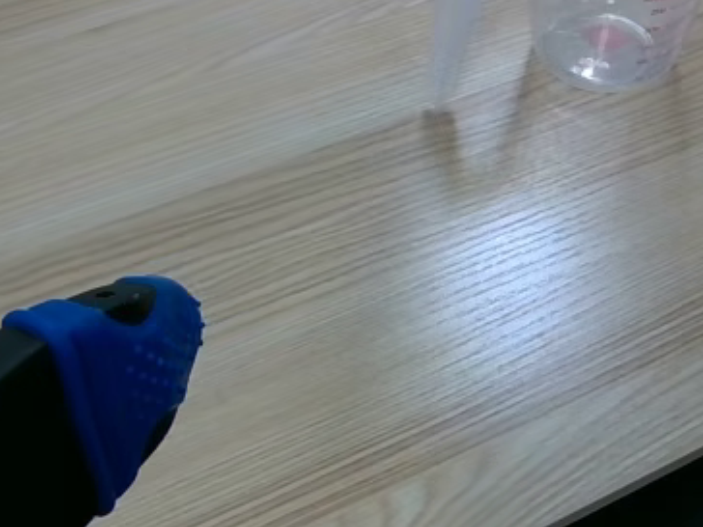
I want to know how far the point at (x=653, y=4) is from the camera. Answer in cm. ~31.0 centimetres
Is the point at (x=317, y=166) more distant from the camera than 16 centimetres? yes
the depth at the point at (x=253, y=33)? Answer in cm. ~42.0 centimetres
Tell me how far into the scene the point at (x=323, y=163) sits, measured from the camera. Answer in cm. ~36.3 centimetres
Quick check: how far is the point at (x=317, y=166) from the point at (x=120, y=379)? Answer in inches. ~10.7 inches
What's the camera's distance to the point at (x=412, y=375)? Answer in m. ~0.296 metres
